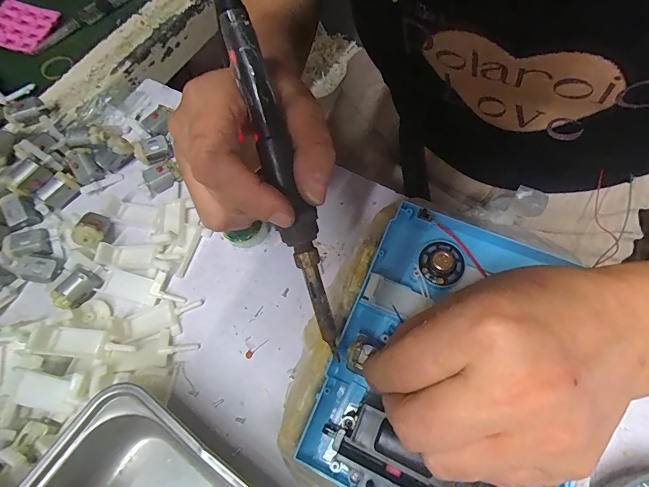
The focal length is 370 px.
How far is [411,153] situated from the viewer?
0.35 metres

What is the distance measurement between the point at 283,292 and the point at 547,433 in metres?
0.18

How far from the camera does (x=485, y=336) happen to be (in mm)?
133

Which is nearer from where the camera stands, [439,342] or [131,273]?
[439,342]

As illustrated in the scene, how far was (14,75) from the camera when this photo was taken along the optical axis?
34.9 centimetres

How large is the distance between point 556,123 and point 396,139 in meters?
0.17

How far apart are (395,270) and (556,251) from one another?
0.341 ft

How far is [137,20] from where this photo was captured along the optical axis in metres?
0.37

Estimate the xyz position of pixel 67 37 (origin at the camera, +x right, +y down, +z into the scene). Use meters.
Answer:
(-0.267, -0.216, 0.389)

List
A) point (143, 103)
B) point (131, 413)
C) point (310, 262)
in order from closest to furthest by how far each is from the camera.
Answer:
point (310, 262)
point (131, 413)
point (143, 103)

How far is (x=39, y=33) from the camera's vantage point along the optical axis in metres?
0.38

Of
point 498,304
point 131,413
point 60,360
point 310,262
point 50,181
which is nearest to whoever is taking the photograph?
point 498,304

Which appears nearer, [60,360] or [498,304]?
[498,304]

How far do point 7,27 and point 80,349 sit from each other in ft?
1.16

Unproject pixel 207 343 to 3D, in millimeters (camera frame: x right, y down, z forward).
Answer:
(-80, 69, 265)

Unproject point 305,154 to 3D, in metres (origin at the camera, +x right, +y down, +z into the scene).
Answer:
(-0.009, -0.043, 0.175)

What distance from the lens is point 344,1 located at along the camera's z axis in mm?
295

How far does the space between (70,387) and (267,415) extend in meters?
0.11

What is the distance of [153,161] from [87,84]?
0.11m

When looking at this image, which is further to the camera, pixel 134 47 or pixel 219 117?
pixel 134 47

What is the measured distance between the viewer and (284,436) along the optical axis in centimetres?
21.0

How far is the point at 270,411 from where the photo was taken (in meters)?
0.25

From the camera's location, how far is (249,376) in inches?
10.06
